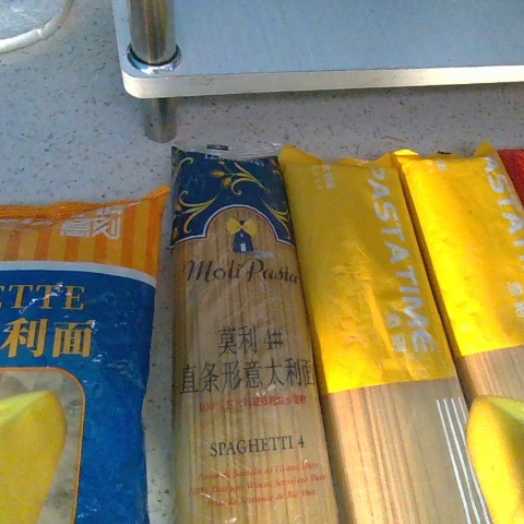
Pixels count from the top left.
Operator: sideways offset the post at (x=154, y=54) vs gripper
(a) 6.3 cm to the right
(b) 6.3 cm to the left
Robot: b
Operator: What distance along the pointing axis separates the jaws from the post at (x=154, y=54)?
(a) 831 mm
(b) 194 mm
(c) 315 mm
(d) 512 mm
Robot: b
